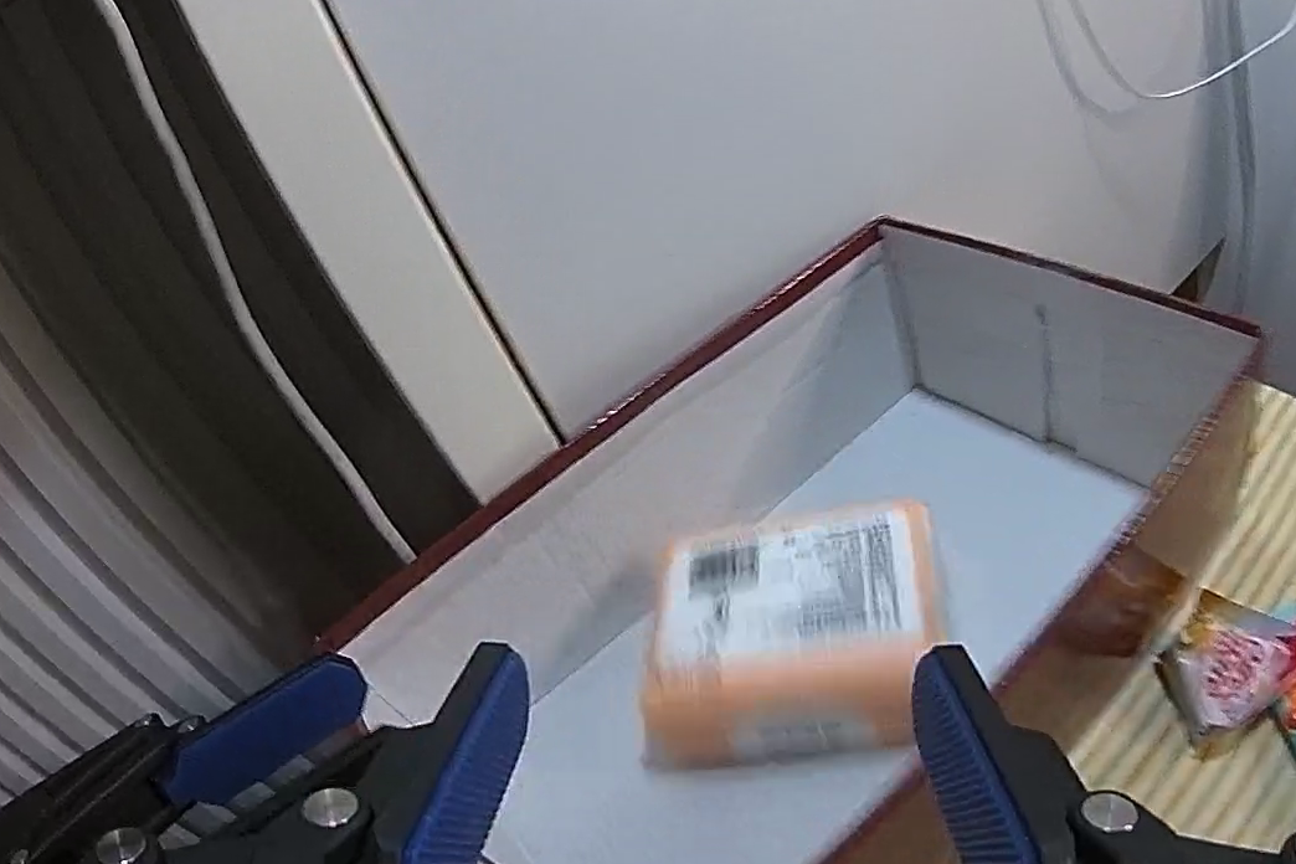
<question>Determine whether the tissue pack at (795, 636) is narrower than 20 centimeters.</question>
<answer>yep</answer>
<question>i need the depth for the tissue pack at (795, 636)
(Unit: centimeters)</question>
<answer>I'd say 24.7 centimeters.</answer>
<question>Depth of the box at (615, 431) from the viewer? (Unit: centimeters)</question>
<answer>About 28.9 centimeters from the camera.</answer>
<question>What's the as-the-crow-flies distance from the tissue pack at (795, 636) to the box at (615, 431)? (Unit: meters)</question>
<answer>Roughly 0.103 meters.</answer>
